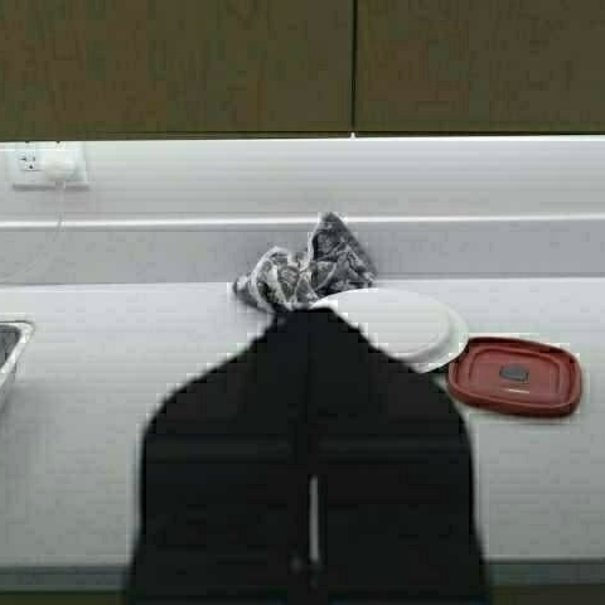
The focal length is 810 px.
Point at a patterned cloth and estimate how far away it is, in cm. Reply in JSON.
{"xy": [286, 280], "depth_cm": 114.3}
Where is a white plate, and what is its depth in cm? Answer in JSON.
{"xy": [415, 328], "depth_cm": 105.4}
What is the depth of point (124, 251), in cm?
118.7
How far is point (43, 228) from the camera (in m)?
1.185
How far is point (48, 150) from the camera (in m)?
1.131
